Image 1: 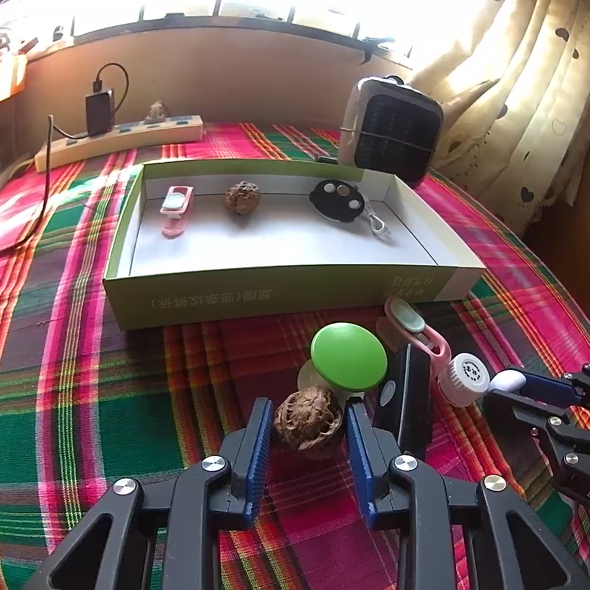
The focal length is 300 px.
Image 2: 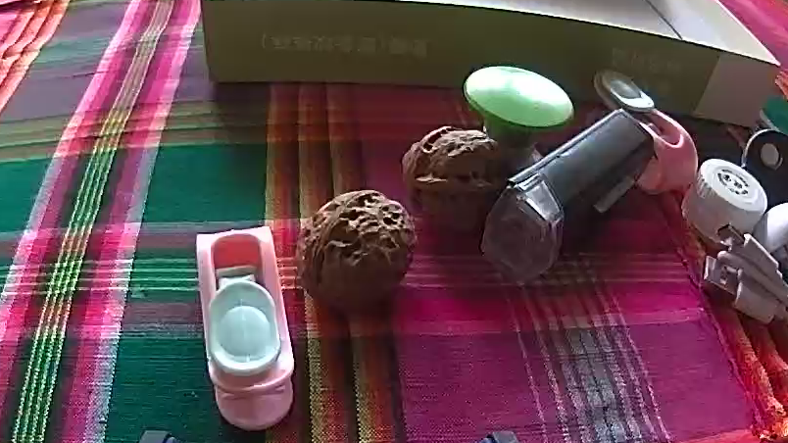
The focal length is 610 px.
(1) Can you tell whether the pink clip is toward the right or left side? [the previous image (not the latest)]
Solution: left
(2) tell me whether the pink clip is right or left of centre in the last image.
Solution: left
